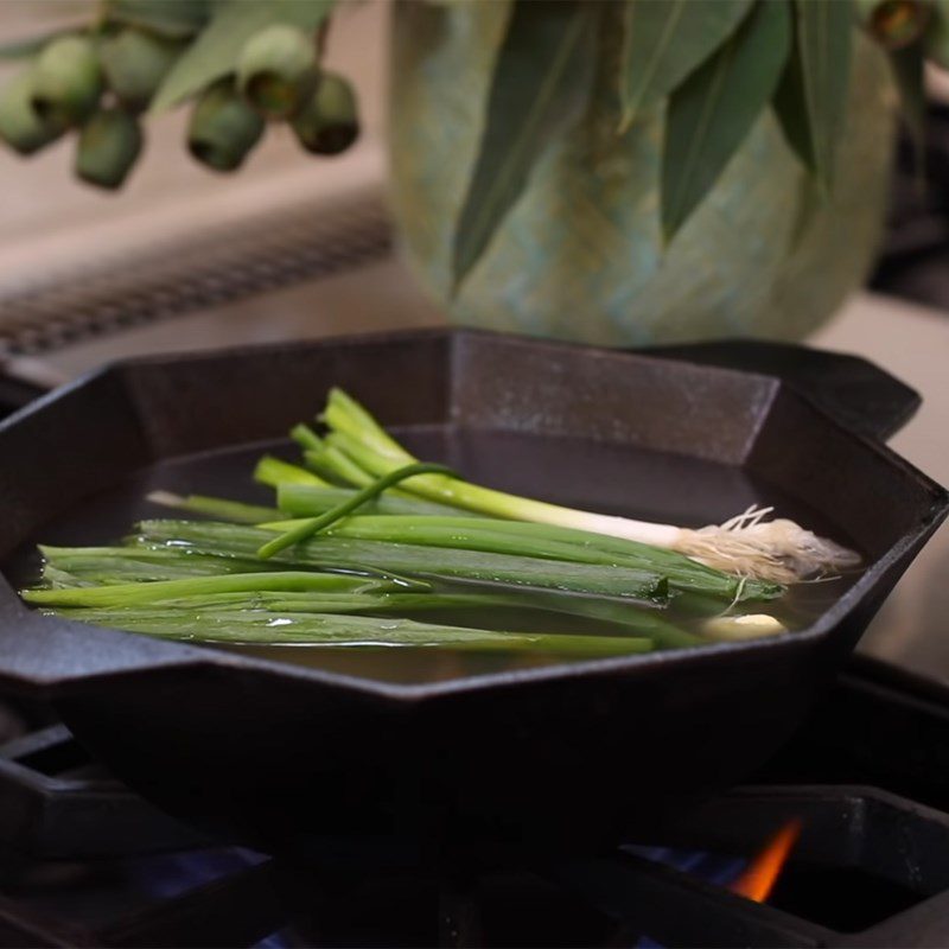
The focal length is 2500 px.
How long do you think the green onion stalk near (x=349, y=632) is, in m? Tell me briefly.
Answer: About 0.151 meters.
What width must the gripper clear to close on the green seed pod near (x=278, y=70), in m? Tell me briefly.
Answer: Approximately 0.026 meters.
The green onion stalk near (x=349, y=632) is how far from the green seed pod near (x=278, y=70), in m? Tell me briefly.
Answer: Best guess: 0.242 meters.
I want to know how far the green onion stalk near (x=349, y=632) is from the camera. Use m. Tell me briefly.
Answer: 0.637 meters, roughly.
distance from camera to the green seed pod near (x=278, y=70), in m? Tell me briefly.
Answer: 0.805 meters or so.
